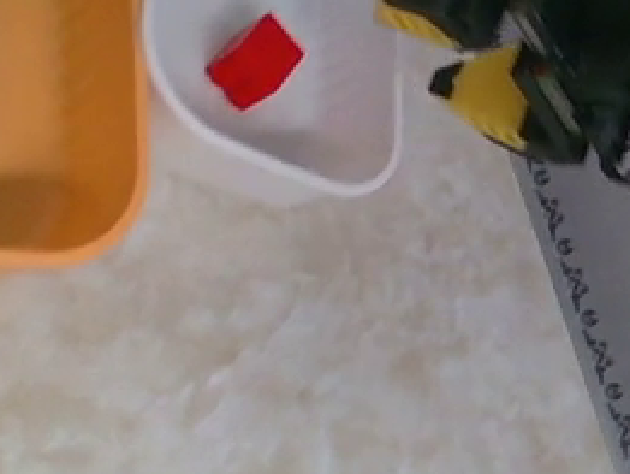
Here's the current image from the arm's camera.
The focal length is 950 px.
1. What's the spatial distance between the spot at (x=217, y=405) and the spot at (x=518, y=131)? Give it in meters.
0.20 meters
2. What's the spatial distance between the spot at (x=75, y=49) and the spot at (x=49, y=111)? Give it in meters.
0.03 meters
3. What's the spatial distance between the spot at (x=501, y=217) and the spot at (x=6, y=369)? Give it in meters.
0.37 meters
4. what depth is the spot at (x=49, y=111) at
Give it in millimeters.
The spot at (x=49, y=111) sits about 448 millimeters away.
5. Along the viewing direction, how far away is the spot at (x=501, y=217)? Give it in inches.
26 inches.
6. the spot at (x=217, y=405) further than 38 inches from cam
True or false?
False
